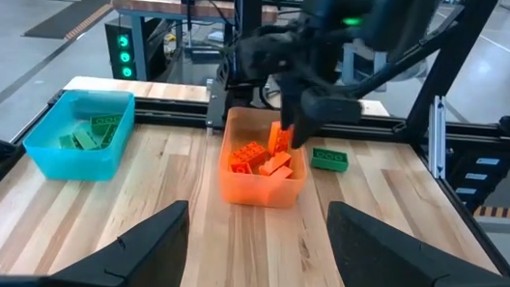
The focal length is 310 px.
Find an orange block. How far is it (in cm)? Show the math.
Position in the image: (279, 160)
Endpoints: (259, 171), (290, 155)
Apparent size = √((290 - 259)² + (171 - 155)²) = 35 px
Real size ≈ 5.8 cm
Distance = focal length · real size / apparent size = 310 · 5.8 / 35 = 51.4 cm
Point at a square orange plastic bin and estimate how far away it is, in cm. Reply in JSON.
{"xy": [254, 188], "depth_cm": 45.2}
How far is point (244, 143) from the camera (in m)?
0.60
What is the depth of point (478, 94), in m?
2.92
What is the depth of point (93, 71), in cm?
281.2
